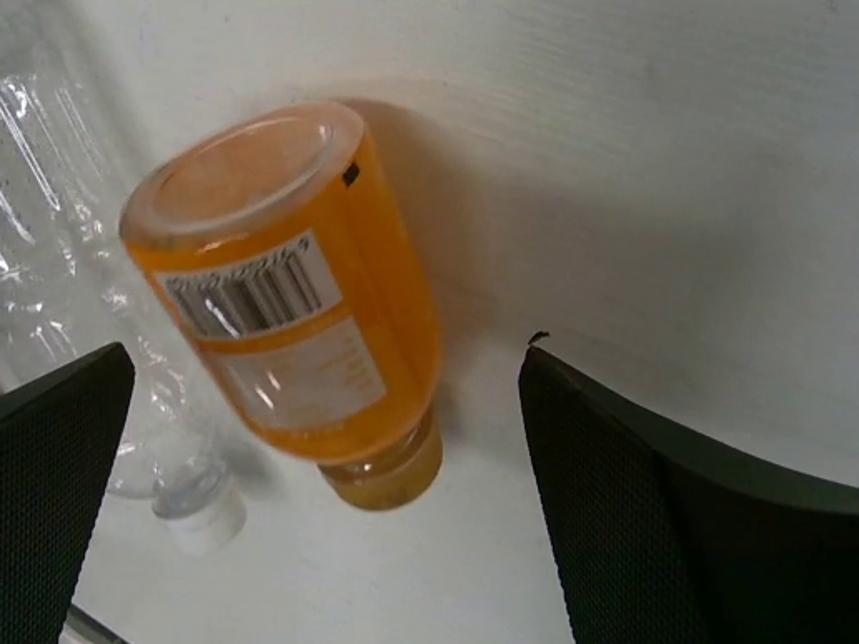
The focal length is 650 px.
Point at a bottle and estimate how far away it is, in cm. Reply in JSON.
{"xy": [268, 238], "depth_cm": 13.3}
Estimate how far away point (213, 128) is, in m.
0.208
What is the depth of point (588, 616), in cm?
10.5
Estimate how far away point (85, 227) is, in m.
0.248
